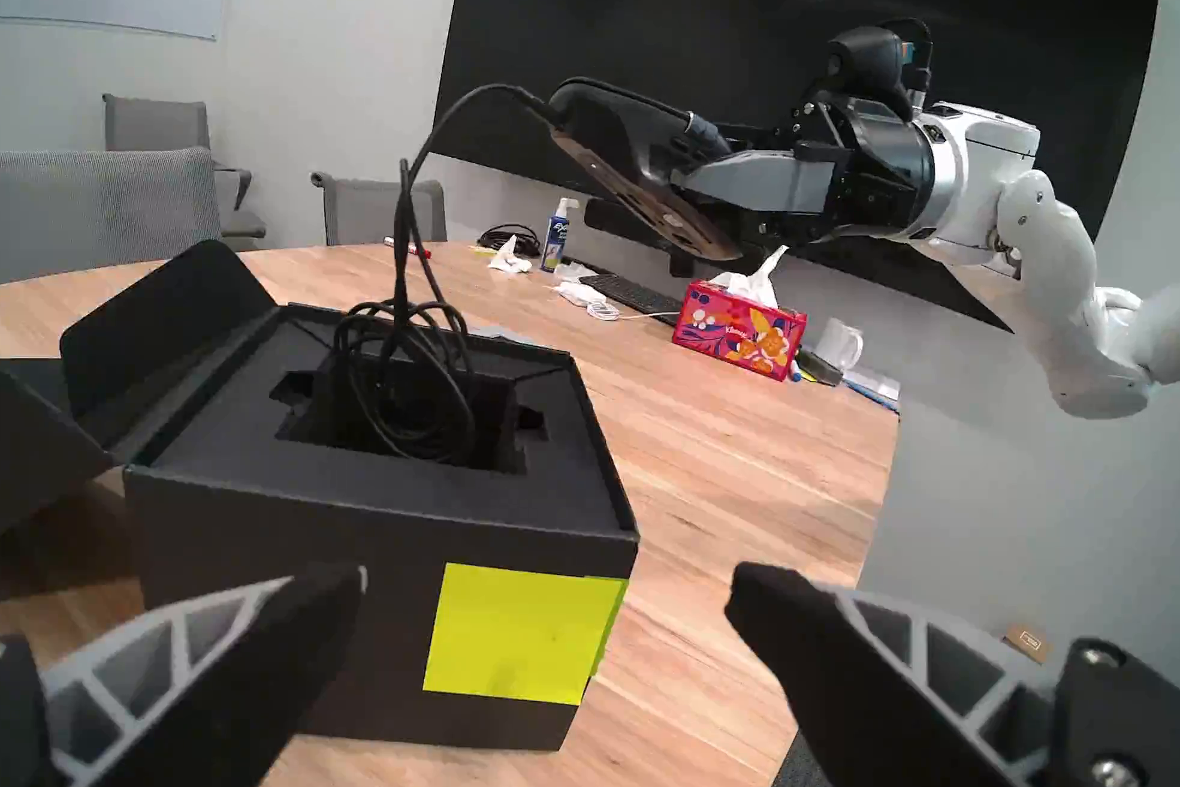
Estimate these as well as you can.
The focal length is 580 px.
Q1. Is the white mug at (841, 341) or is the yellow sticky note at (516, 634) the farther one from the camera?
A1. The farther one is the white mug.

Q2. Tell me how wide the yellow sticky note at (516, 634) is.
A2. The yellow sticky note at (516, 634): about 7.8 cm.

Q3. How far is the red floral tissue box at (756, 337) from me, looking through this camera?
A3. Maybe 108.2 cm.

